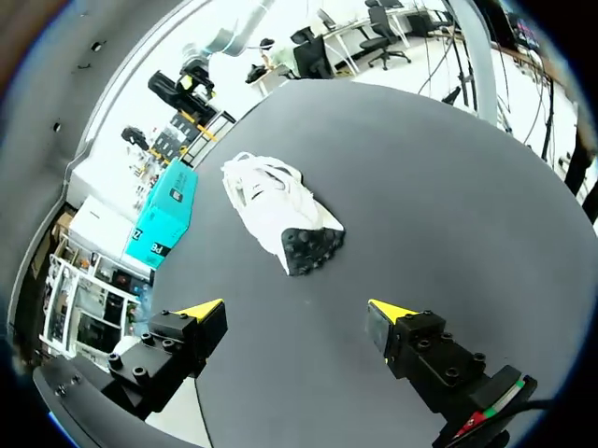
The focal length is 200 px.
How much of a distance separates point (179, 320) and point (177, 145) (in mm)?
3173

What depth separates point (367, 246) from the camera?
21.7 cm

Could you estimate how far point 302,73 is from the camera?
68.42 inches

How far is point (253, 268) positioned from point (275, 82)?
3057 mm

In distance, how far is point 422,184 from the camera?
0.680 ft

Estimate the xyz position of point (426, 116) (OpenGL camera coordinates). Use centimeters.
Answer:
(22.3, 19.5, -24.5)

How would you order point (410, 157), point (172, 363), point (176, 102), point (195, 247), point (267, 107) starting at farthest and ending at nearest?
point (176, 102)
point (267, 107)
point (195, 247)
point (410, 157)
point (172, 363)

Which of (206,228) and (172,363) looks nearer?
(172,363)

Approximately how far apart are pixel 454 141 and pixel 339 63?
11.413ft

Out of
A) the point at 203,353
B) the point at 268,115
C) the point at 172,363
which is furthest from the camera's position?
the point at 268,115

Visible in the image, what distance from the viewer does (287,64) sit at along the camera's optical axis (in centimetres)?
175.3

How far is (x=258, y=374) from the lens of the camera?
8.08 inches

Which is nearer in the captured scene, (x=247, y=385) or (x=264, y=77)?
(x=247, y=385)

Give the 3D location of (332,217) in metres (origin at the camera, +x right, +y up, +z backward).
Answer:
(0.046, 0.015, -0.255)

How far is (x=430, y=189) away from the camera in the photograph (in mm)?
198

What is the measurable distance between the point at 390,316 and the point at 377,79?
2779mm

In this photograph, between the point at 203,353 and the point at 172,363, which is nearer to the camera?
the point at 172,363

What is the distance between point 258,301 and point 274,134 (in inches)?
18.22

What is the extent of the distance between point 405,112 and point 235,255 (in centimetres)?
41.7

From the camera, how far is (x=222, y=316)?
98 millimetres

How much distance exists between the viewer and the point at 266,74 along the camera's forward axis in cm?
199.1

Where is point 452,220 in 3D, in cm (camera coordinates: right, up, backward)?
(17.0, 0.9, -16.7)

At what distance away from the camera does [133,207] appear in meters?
2.637
